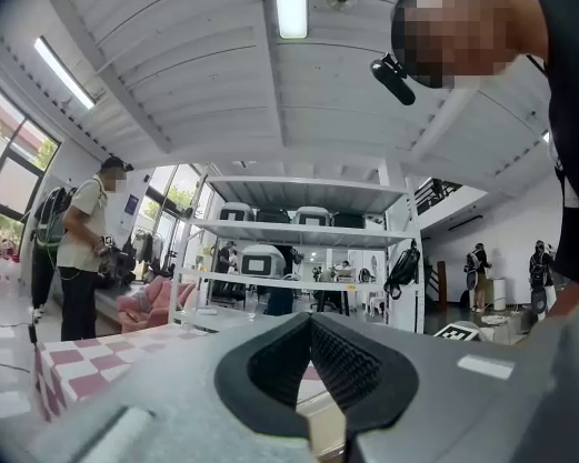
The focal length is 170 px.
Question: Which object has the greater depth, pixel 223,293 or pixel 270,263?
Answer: Pixel 223,293.

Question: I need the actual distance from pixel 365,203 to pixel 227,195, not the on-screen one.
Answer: 122 cm.

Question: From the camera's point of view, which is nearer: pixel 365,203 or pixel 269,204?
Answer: Pixel 365,203.

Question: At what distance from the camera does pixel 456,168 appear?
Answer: 142 cm.

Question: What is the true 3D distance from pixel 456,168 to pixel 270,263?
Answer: 241 cm.

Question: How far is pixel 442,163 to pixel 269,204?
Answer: 209 cm.

